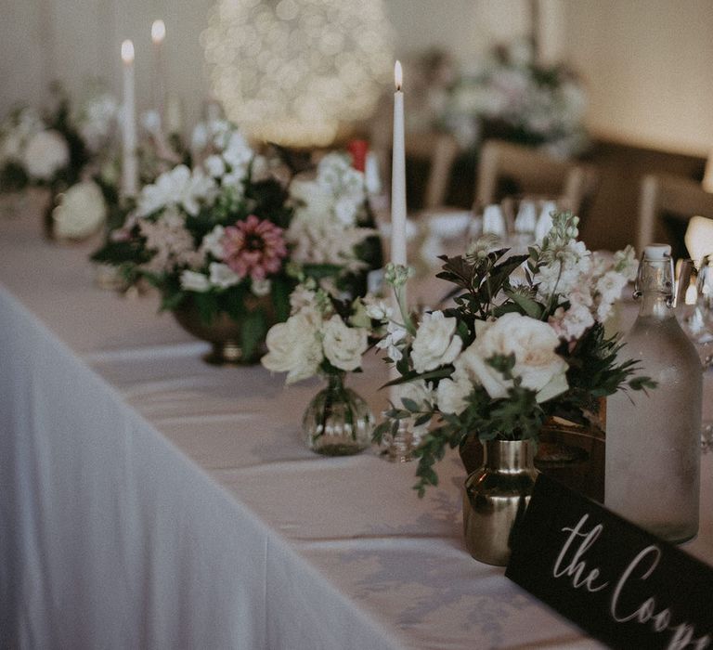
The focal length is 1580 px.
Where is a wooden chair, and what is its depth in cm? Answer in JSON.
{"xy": [532, 175], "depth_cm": 433.0}
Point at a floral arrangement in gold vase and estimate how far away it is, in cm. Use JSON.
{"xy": [511, 366], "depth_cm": 142.1}
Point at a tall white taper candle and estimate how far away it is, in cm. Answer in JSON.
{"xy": [397, 201], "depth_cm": 174.2}
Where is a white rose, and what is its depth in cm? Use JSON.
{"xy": [525, 353], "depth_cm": 144.0}
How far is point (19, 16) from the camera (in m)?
5.578
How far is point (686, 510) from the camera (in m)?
1.566
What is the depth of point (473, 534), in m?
1.565
